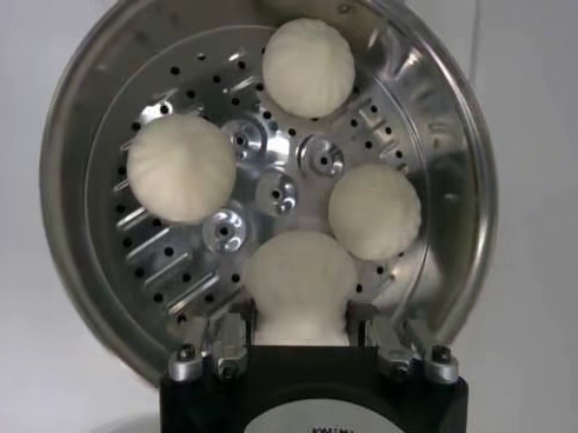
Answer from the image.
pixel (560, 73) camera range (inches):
23.8
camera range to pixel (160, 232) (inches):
11.2
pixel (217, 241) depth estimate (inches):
11.5
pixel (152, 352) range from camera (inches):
9.8
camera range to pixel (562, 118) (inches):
23.4
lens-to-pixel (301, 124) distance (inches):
12.8
